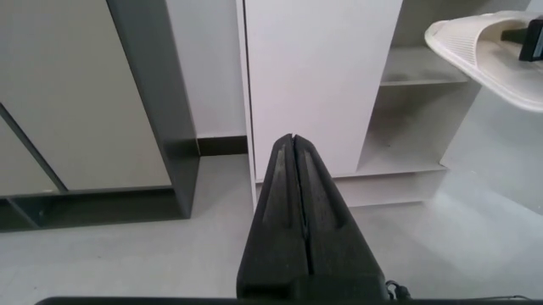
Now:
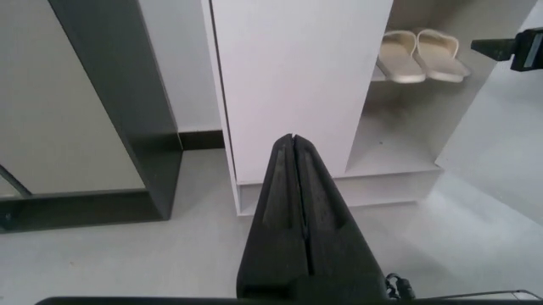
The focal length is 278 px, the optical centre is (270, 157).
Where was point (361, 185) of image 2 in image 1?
[371, 186]
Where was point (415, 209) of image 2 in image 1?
[422, 209]
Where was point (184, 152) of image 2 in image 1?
[201, 158]
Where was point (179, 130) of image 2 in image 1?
[198, 136]
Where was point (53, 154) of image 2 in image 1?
[92, 151]
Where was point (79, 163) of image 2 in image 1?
[114, 160]
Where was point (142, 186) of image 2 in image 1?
[169, 184]
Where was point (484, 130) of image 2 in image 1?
[484, 129]
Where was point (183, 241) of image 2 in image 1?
[204, 238]
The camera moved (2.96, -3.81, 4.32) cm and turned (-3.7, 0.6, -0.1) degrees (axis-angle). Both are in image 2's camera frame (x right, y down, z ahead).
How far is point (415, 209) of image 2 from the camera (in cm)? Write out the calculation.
Match in image 1: (422, 209)
Lens distortion: small
With the camera's turn undone = (422, 209) rotated by (3.7, -0.6, 0.1) degrees = (417, 191)
Shift in y = 191 - 209 = -18 px
Pixels from centre = 191 - 157 = 34 px
Depth = (focal length * move down - pixels from centre * move ahead) / shift = (278 * (-3.81) - 34 * 4.32) / (-18) = (-1059.18 - 146.88) / (-18) = -1206.06 / (-18) = 67.0 cm
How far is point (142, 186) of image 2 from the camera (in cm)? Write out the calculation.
Match in image 1: (169, 184)
Lens distortion: small
With the camera's turn undone = (169, 184) rotated by (3.7, -0.6, 0.1) degrees = (166, 166)
Shift in x = 166 - 142 = 24 px
Pixels from centre = 166 - 270 = -104 px
Depth = (focal length * move right - pixels from centre * move ahead) / shift = (278 * 2.96 - (-104) * 4.32) / 24 = (822.88 - (-449.28)) / 24 = 1272.16 / 24 = 53.0 cm
